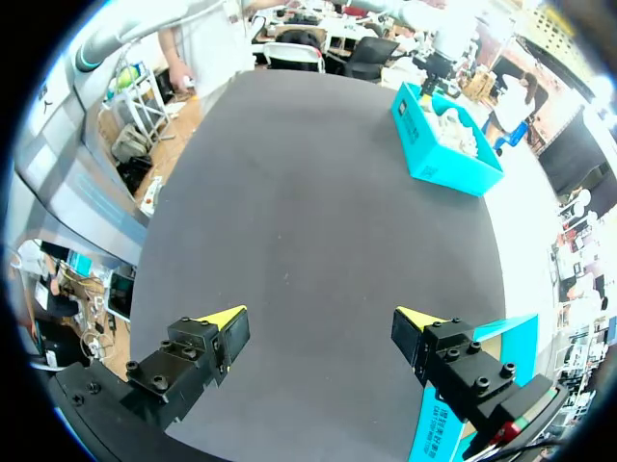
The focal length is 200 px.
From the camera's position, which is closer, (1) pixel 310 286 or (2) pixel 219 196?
(1) pixel 310 286

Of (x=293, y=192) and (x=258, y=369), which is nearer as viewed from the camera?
(x=258, y=369)

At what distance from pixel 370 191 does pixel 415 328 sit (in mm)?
413

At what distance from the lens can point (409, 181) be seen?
0.49 meters

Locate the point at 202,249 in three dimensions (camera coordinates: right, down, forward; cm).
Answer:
(-23.7, 2.6, 35.6)

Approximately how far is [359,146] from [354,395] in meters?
0.59

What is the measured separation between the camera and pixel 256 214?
401mm

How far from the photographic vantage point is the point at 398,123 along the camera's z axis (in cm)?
57.1

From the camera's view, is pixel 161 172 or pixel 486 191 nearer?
pixel 486 191

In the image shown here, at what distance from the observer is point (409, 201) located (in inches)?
18.42

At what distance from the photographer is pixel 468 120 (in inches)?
20.99

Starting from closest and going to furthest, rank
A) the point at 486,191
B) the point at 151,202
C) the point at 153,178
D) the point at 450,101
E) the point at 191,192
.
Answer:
the point at 191,192
the point at 486,191
the point at 450,101
the point at 151,202
the point at 153,178

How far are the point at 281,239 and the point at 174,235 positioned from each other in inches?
9.65

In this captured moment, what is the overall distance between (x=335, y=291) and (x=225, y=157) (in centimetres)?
41.5

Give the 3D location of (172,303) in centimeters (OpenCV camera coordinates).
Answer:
(-29.5, 13.2, 30.3)

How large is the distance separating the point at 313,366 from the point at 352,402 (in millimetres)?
112

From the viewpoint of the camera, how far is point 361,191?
0.46 meters

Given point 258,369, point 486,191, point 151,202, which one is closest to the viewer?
point 258,369

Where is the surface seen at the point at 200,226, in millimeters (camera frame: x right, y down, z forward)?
(-256, -21, 372)

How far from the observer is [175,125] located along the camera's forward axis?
1.47 m

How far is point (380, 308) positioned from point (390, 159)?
39.6 centimetres

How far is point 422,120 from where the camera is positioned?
0.42 metres

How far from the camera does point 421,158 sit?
0.44 m
